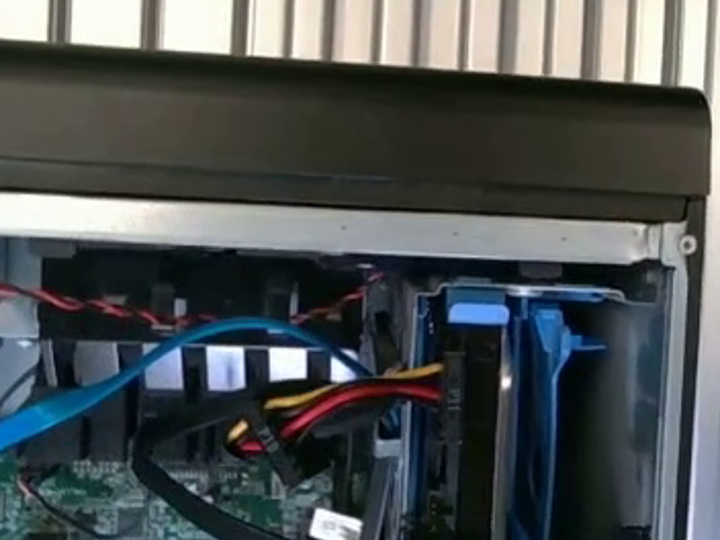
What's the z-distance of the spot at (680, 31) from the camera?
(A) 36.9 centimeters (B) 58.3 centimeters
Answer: A
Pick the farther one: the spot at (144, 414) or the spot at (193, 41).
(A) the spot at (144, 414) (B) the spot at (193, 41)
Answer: B
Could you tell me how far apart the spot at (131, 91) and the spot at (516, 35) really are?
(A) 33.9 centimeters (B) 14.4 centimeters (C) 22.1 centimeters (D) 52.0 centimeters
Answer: C
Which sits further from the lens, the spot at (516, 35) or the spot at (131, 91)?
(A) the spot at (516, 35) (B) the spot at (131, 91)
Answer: A
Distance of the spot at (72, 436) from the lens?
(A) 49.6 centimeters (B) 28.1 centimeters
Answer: B
